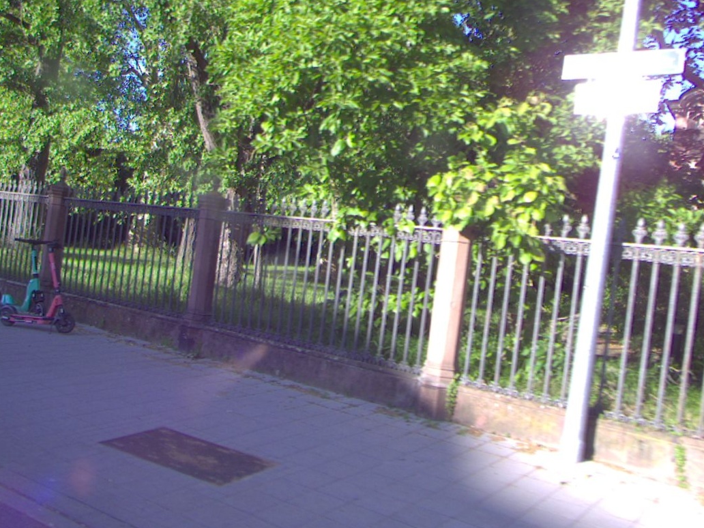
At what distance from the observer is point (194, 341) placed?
28.5 feet

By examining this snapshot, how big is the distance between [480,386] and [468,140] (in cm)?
227

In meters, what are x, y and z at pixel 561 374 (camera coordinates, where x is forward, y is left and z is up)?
(6.92, -2.18, -1.11)

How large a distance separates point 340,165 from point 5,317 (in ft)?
16.9

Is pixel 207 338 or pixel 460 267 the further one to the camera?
pixel 207 338

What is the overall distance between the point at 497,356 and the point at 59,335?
230 inches

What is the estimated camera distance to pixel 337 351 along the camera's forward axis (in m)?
7.83

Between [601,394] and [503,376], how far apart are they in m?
1.33

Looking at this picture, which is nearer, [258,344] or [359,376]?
[359,376]

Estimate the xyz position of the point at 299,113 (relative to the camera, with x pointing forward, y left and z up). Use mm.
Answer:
(7580, 581, 1615)

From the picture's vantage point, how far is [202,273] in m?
8.81

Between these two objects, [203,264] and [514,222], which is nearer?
[514,222]

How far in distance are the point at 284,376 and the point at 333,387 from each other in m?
0.72

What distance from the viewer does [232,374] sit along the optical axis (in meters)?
7.86

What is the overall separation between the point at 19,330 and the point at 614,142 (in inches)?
309

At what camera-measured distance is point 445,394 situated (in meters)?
6.56

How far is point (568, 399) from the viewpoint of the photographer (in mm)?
6338

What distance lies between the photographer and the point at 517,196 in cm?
620

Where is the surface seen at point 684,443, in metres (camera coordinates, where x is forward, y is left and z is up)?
(5.35, -2.67, -1.39)

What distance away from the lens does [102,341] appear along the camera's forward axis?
9.14 metres

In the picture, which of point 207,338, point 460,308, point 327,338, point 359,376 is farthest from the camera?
point 207,338

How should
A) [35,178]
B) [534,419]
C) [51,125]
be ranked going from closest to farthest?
[534,419]
[51,125]
[35,178]

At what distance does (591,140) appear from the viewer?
678cm
